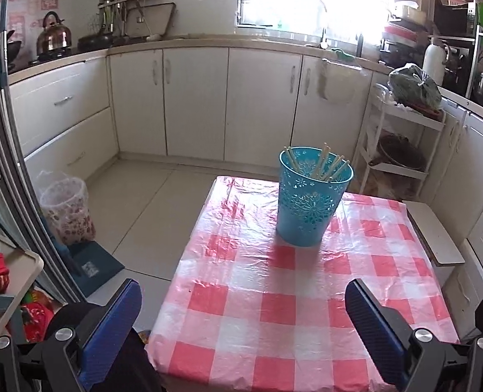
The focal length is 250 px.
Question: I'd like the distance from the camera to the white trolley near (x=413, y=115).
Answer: Maybe 88.6 centimetres.

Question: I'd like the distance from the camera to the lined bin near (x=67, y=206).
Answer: Maybe 81.9 centimetres.

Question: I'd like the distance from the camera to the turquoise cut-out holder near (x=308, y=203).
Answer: Maybe 41.2 centimetres.

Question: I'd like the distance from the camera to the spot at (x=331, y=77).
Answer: Maybe 100.7 centimetres.

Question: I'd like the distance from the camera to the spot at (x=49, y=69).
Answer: Maybe 79.0 centimetres.

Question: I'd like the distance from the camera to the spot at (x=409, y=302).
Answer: Maybe 35.5 centimetres.

